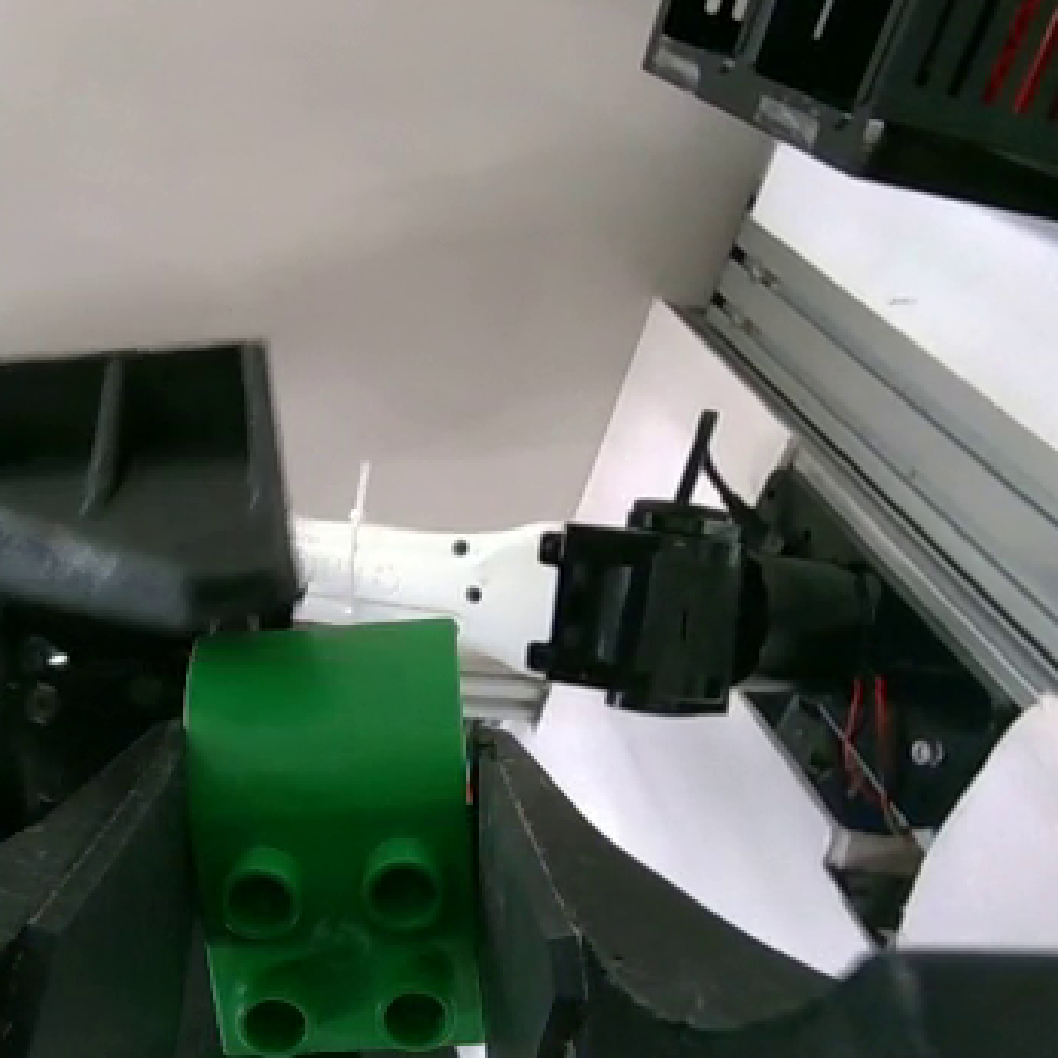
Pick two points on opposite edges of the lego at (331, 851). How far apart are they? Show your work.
Real span ≈ 4.9 cm
Opposite edges: (319, 625), (343, 1054)
Apparent span = √((343 − 319)² + (1054 − 625)²) = 430 px
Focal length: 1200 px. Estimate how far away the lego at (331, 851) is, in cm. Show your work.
Depth = focal length × real span / apparent span = 1200 × 4.9 / 430 = 13.7 cm
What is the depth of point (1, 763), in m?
0.213
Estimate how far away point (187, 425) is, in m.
0.185
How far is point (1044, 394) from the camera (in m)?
0.458
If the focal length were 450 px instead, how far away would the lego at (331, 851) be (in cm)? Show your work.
Depth = focal length × real span / apparent span = 450 × 4.9 / 430 = 5.1 cm
